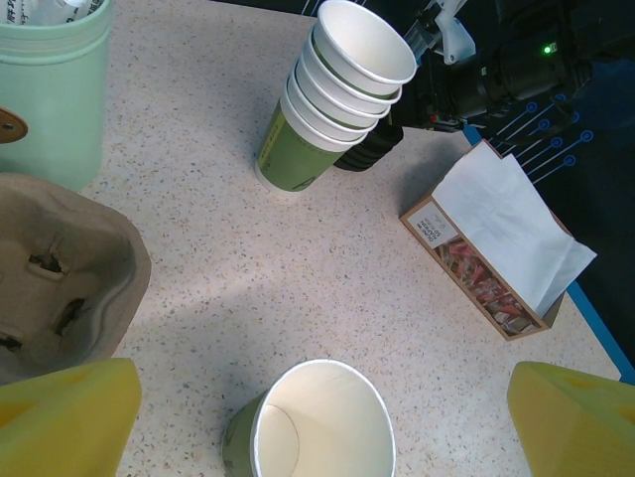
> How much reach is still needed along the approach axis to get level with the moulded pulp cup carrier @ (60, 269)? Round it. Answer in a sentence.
The approach-axis offset between the TCP and the moulded pulp cup carrier @ (60, 269) is 13 centimeters.
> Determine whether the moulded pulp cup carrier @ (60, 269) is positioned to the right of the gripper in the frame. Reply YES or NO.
NO.
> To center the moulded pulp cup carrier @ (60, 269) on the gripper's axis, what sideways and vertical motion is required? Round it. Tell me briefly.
It's 16 centimeters to the left and 5 centimeters down.
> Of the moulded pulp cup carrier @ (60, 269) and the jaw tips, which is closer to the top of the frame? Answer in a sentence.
The moulded pulp cup carrier @ (60, 269) is nearer the top of the frame than the jaw tips.
